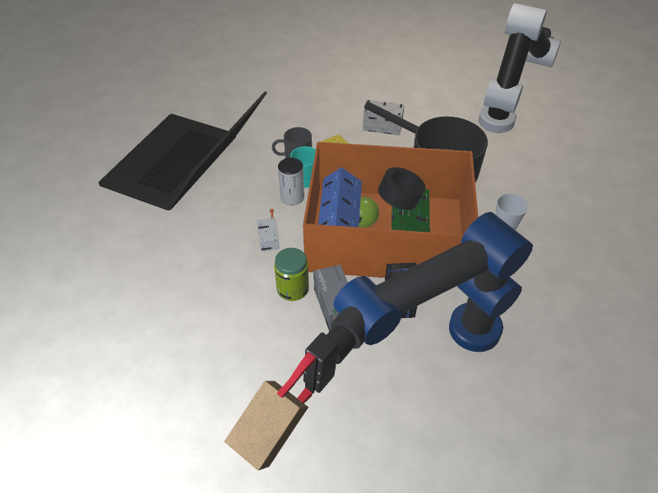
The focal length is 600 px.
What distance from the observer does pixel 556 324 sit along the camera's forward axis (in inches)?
54.38

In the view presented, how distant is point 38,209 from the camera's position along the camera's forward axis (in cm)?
162.6

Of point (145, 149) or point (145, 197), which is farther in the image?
point (145, 149)

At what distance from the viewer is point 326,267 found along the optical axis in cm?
146.2

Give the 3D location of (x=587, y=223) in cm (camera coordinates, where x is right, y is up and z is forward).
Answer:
(69.3, 6.3, 159.5)

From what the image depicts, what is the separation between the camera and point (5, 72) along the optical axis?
6.772 feet

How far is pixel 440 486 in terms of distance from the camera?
3.736 feet

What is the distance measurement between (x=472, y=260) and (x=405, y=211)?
17.27 inches

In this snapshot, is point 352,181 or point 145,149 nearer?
point 352,181

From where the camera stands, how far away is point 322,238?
1.38 m

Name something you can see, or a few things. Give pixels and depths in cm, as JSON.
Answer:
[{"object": "box", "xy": [340, 200], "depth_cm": 145.2}, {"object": "can", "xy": [291, 181], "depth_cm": 156.5}, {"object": "laptop", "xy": [171, 159], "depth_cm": 174.3}]

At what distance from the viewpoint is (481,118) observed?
6.072 feet

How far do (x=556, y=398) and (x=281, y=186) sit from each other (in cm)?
84.6

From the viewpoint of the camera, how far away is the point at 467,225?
1480 mm

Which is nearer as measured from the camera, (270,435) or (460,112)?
(270,435)

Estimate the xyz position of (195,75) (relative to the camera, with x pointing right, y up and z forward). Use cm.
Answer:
(-46.1, 59.2, 205.5)

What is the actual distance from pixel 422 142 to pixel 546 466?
951mm

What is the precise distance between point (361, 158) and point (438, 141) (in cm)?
32.6
